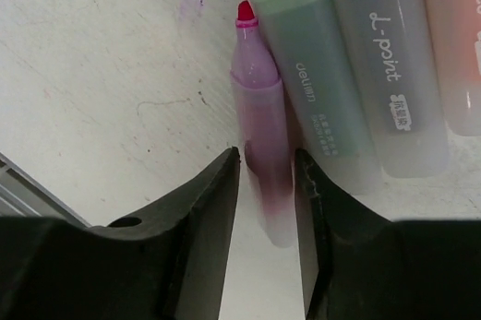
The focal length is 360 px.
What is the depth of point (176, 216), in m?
0.08
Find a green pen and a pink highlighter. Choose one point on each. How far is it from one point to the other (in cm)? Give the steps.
Green pen: pixel (294, 5), depth ≈ 10.3 cm
Pink highlighter: pixel (257, 84), depth ≈ 11.6 cm
Difference in the image plane ≈ 2.4 cm
Depth difference = 11.6 − 10.3 = 1.3 cm
Distance = √(difference in the image plane² + depth difference²) = √(2.4² + 1.3²) = 2.7 cm
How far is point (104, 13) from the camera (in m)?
0.14
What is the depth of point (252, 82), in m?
0.12
